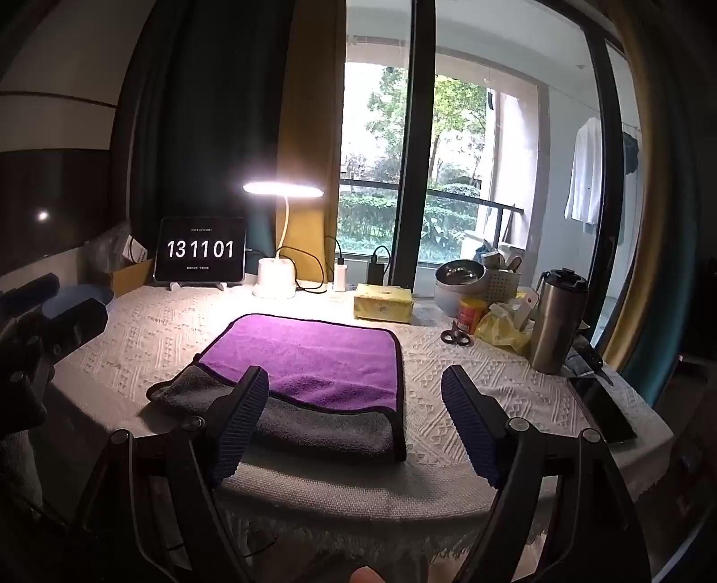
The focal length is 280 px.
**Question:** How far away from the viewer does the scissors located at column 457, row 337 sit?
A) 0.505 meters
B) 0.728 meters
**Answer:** A) 0.505 meters

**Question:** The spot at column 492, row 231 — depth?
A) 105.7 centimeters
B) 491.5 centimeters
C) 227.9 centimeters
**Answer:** C) 227.9 centimeters

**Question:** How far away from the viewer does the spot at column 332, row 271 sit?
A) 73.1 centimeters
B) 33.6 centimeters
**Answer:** A) 73.1 centimeters

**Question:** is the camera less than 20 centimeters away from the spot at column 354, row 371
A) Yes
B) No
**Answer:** B) No

